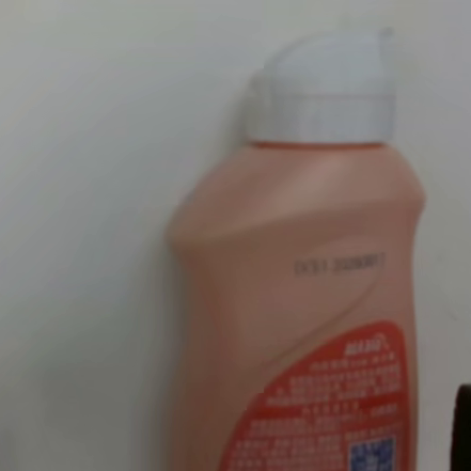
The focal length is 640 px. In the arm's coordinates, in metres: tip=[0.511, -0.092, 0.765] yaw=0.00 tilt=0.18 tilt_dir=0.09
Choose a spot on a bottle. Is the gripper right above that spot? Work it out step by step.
Bottle: at (296, 405)
Where the gripper would land: (211, 404)
Offset right in the image: about 0.015 m
Offset up in the image: about 0.001 m
Image right, in the arm's axes = (cos(yaw), sin(yaw)) = (cos(0.00), sin(0.00)) = (1.000, 0.000)
Image up, in the arm's axes = (-sin(yaw), cos(yaw)) = (0.000, 1.000)
Move = offset right * image right + offset up * image up = 0.015 * (1.000, 0.000) + 0.001 * (0.000, 1.000) = (0.015, 0.001) m
Goal = tip + move = (0.511, -0.092) + (0.015, 0.001) = (0.526, -0.091) m
Length of the move = sqrt(0.015^2 + 0.001^2) = 0.015 m
Lined up (within 0.02 m)? 0.015 < 0.02, so yes
